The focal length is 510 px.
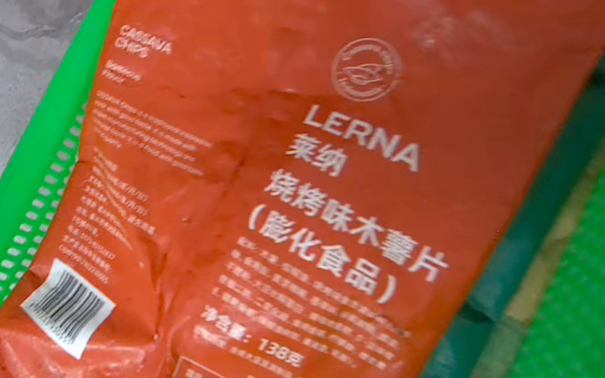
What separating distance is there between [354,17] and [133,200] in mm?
124

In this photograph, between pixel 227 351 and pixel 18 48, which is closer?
pixel 227 351

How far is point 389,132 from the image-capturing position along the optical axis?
22.0 cm

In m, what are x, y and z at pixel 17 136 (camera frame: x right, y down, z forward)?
(-0.242, -0.041, 0.389)

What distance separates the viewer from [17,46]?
420 millimetres

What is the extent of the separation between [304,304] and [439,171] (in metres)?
0.070

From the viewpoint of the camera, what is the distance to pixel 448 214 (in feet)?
0.706

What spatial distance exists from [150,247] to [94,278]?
1.64 inches

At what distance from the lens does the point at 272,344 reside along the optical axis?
21.6 cm

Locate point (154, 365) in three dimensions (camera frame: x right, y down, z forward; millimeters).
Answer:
(-66, 73, 222)

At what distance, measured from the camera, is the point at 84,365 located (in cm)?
23.1

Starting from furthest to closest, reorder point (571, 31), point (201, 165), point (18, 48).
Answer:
point (18, 48)
point (201, 165)
point (571, 31)

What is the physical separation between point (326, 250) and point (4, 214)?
0.170m

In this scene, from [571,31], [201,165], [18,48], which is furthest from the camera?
[18,48]

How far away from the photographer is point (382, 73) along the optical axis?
221mm

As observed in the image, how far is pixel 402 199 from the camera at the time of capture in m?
0.217

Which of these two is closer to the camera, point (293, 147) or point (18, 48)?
point (293, 147)

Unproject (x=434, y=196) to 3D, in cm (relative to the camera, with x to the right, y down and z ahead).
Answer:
(4.5, 0.2, 21.6)

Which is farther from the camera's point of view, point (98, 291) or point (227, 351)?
point (98, 291)

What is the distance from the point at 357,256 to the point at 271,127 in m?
0.060

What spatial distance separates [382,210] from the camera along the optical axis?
0.218 metres

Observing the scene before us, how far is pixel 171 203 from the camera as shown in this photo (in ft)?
0.756

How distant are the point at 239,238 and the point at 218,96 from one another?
6.3cm
